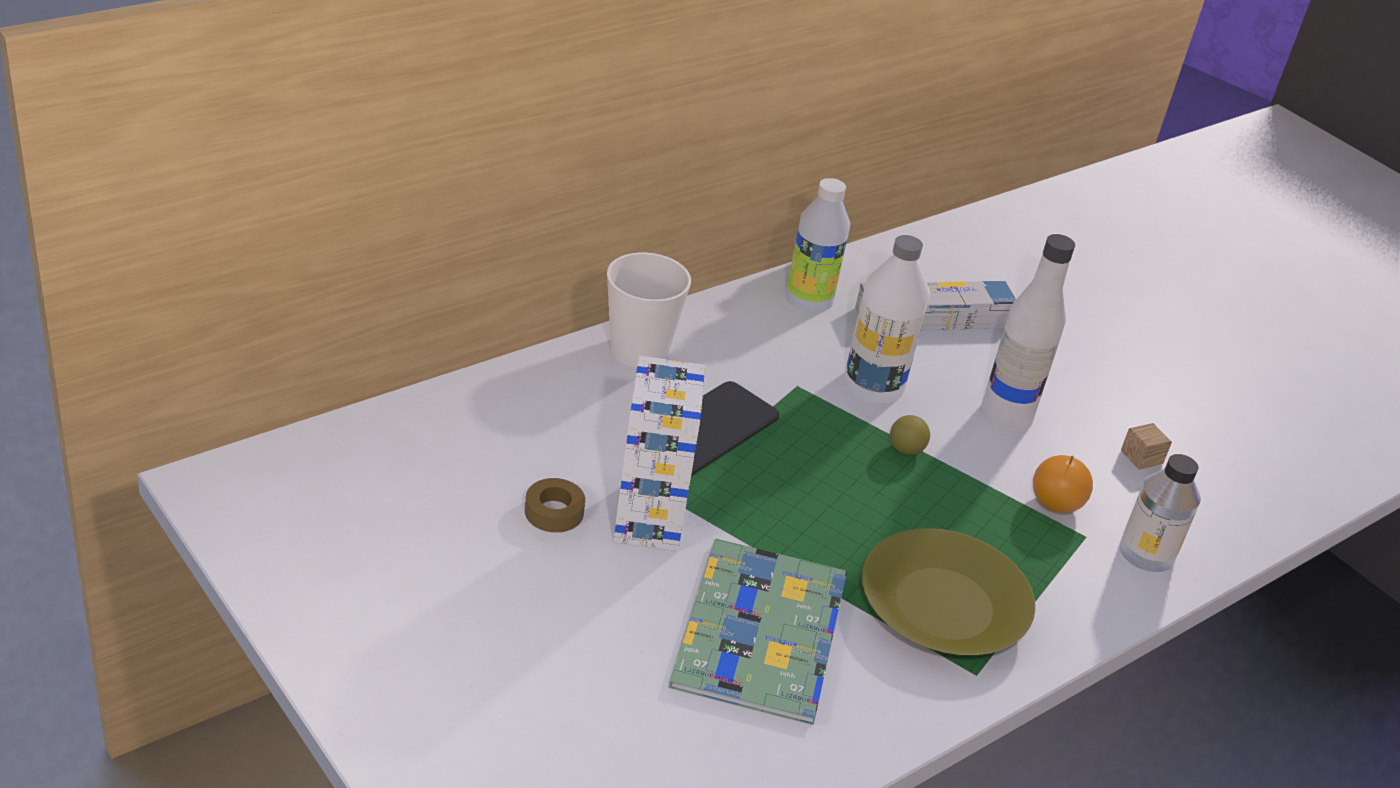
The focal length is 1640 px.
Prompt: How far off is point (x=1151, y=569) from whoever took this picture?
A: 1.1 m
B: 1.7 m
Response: B

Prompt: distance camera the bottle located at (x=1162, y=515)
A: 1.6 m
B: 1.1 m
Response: A

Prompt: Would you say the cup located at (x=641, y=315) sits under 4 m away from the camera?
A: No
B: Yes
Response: B

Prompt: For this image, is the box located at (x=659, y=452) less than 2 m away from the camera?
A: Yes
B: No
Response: A

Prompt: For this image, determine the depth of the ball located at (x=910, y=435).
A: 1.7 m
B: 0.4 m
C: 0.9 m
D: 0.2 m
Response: A

